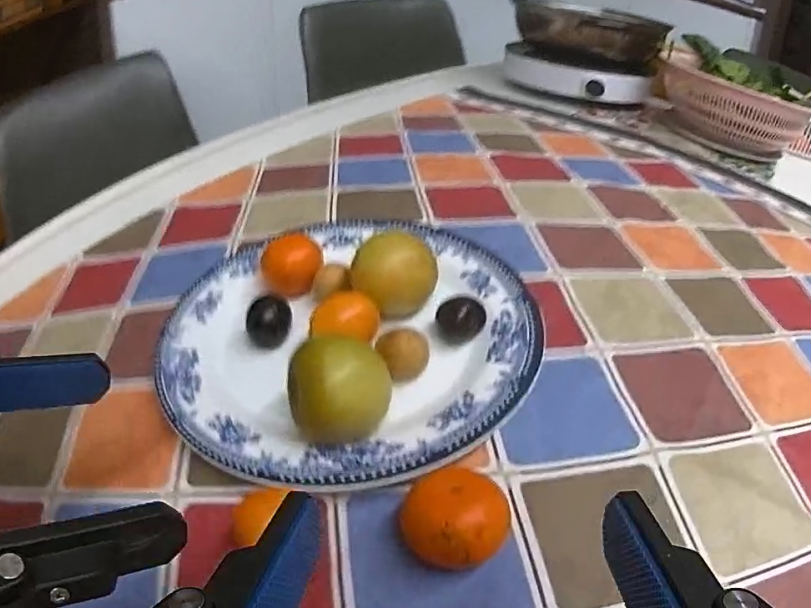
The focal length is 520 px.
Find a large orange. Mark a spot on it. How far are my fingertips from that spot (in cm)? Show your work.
Where the fingertips would meet: at (466, 502), depth: about 12.9 cm
Large orange: at (453, 516), depth: about 17.6 cm
Forward = object depth - fingertip depth = 17.6 - 12.9 = 4.7 cm
Right of the fingertips: about -0.4 cm
Down from the fingertips: about 1.9 cm
Total distance = sqrt(forward^2 + right^2 + down^2) = sqrt(4.7^2 + (-0.4)^2 + 1.9^2) = 5.1 cm
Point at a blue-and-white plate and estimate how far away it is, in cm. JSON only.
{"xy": [188, 362], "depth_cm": 25.3}
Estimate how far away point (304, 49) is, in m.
0.760
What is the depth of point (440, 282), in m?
0.321
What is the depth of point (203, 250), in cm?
35.2
